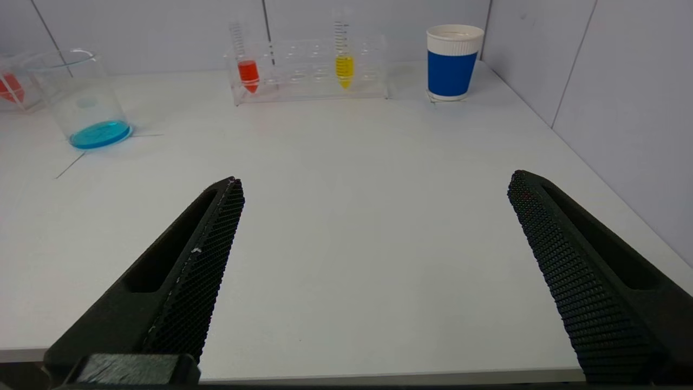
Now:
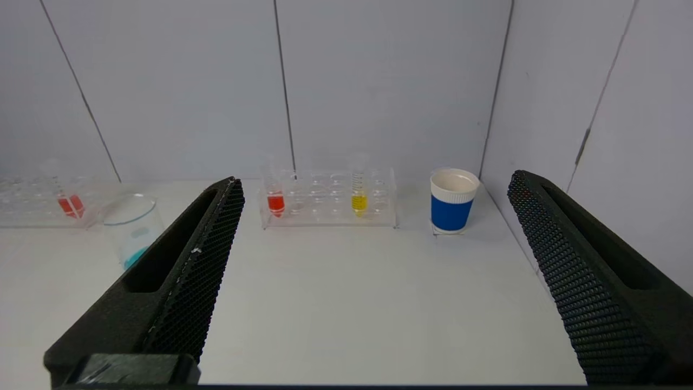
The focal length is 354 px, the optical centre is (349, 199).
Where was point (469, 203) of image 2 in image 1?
[472, 57]
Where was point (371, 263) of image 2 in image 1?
[360, 126]
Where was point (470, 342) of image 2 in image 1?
[478, 184]
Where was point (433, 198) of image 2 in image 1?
[430, 55]
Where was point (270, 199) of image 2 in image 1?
[242, 66]
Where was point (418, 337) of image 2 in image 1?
[416, 182]
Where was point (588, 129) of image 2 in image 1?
out of view
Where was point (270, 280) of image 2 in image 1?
[242, 144]
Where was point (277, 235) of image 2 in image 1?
[251, 110]
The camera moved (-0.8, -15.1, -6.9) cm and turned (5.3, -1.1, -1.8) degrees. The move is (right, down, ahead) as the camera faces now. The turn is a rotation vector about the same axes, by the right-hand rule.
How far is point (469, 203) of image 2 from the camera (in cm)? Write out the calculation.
Same point in image 1: (472, 57)
Lens distortion: small
Without the rotation = (472, 57) rotated by (-5.3, 1.1, 1.8) degrees = (479, 97)
Shift in y = 97 - 203 = -106 px
Pixels from centre = 97 - 199 = -102 px
Depth = (focal length * move down - pixels from centre * move ahead) / shift = (354 * (-15.1) - (-102) * (-6.9)) / (-106) = (-5345.4 - 703.8) / (-106) = -6049.2 / (-106) = 57.1 cm
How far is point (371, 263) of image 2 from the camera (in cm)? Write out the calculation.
Same point in image 1: (360, 126)
Lens distortion: small
Without the rotation = (360, 126) rotated by (-5.3, 1.1, 1.8) degrees = (368, 160)
Shift in y = 160 - 263 = -103 px
Pixels from centre = 160 - 199 = -39 px
Depth = (focal length * move down - pixels from centre * move ahead) / shift = (354 * (-15.1) - (-39) * (-6.9)) / (-103) = (-5345.4 - 269.1) / (-103) = -5614.5 / (-103) = 54.5 cm
